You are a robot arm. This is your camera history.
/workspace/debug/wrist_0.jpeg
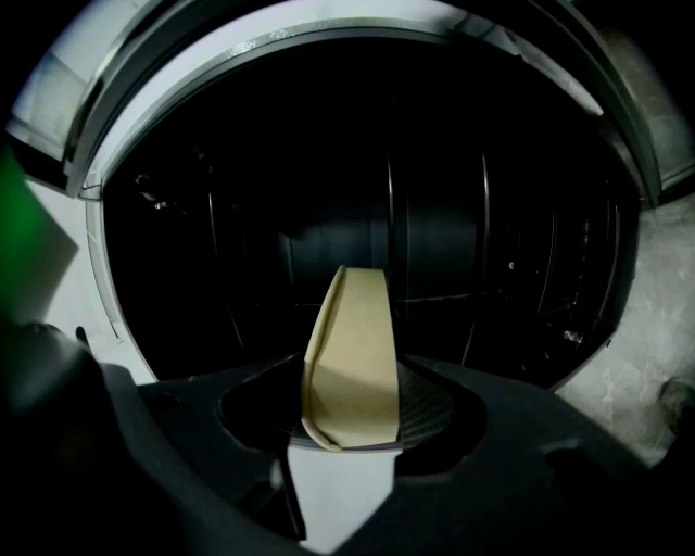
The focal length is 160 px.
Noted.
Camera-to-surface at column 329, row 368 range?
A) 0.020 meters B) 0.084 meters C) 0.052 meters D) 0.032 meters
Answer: B
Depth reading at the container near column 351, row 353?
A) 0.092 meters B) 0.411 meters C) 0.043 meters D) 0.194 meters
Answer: A
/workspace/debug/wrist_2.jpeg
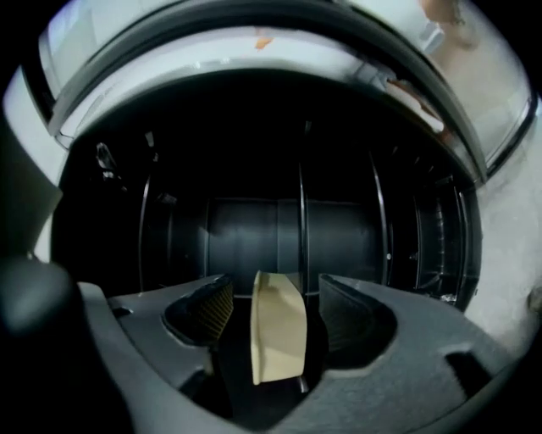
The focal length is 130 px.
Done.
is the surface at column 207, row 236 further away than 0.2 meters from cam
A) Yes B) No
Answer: A
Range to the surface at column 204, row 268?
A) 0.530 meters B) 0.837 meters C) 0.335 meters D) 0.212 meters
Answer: C
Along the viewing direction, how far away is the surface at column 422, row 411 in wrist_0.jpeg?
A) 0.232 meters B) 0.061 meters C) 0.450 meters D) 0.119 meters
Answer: B
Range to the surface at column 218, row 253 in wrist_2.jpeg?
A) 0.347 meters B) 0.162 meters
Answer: A
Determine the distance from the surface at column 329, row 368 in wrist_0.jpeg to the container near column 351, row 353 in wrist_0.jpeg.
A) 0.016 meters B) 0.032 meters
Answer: A
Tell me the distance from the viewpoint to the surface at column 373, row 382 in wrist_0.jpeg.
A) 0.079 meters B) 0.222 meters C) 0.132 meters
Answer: A
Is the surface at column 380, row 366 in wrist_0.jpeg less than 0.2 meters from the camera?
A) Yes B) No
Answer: A
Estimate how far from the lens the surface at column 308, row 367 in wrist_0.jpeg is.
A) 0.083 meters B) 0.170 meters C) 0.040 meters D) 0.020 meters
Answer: A
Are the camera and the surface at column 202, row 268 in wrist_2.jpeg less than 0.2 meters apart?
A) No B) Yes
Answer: A
